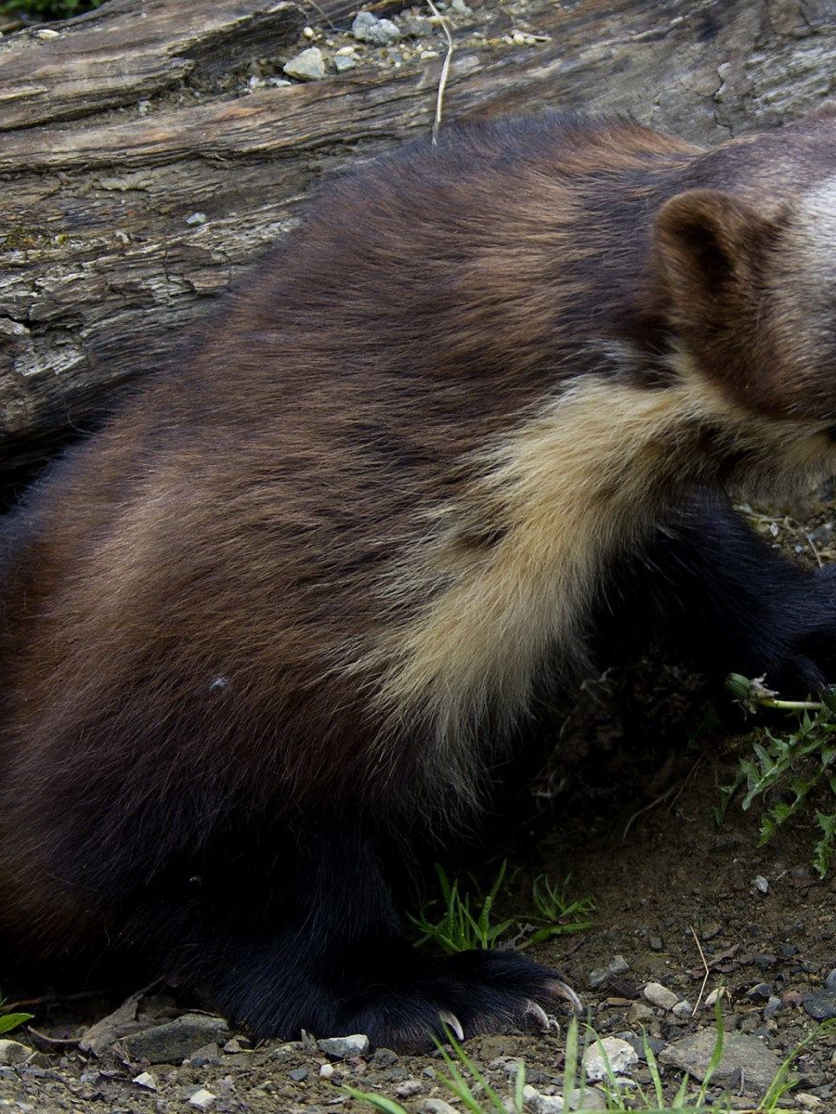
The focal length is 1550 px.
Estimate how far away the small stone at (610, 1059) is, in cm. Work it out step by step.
Endpoints: (581, 1059), (639, 1059)
Physical size ≈ 13.0 cm
Size in pixels = 639 - 581 = 58 px
Depth = focal length * physical size / size in pixels = 1550 * 13.0 / 58 = 347.4 cm
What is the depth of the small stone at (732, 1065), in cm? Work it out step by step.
Endpoints: (667, 1045), (777, 1071)
Physical size ≈ 25.8 cm
Size in pixels = sqrt((777 - 667)^2 + (1071 - 1045)^2) = 113 px
Depth = focal length * physical size / size in pixels = 1550 * 25.8 / 113 = 353.9 cm
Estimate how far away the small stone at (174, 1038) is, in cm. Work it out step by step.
Endpoints: (129, 1057), (225, 1021)
Physical size ≈ 26.4 cm
Size in pixels = sqrt((225 - 129)^2 + (1057 - 1021)^2) = 103 px
Depth = focal length * physical size / size in pixels = 1550 * 26.4 / 103 = 397.3 cm
